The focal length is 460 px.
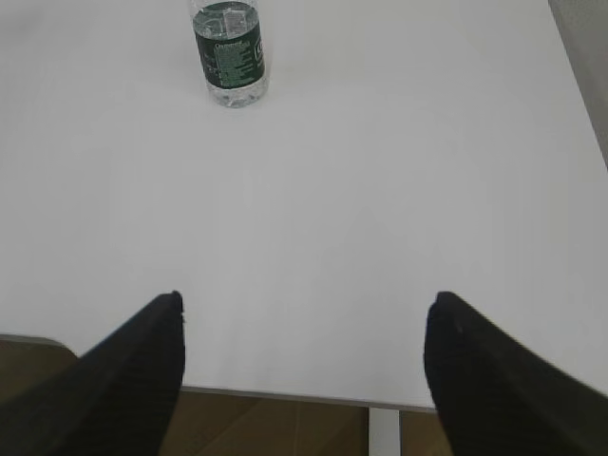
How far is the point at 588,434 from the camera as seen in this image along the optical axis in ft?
0.201

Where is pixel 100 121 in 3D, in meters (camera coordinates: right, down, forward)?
(-0.199, -0.087, 0.454)

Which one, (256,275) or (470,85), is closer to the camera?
(256,275)

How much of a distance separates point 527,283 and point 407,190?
120 mm

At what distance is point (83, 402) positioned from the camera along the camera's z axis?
0.237 feet

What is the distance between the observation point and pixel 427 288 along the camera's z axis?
1.164 ft

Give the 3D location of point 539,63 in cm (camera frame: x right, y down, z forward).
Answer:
(24.9, -15.8, 50.2)

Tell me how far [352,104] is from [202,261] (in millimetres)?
218

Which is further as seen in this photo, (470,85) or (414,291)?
(470,85)

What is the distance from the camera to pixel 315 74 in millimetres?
493

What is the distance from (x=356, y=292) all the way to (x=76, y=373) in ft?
0.935

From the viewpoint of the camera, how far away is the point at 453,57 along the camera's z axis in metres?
0.507

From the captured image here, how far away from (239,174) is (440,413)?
0.332 metres

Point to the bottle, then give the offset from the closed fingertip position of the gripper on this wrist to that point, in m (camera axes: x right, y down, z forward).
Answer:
(228,57), offset (-0.068, -0.161, 0.293)

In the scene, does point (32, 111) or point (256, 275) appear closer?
point (256, 275)

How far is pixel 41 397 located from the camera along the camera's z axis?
0.074m

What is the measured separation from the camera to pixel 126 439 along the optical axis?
86 millimetres

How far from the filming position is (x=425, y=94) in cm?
47.6
